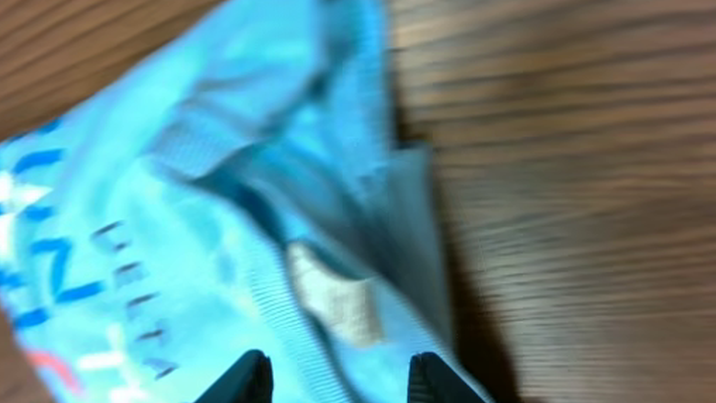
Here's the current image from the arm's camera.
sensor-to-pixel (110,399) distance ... 8.8 inches
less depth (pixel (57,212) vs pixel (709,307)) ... pixel (709,307)
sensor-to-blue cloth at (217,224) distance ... 6.7 inches
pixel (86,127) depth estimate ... 7.3 inches
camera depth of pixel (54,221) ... 7.9 inches
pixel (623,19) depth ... 5.3 inches
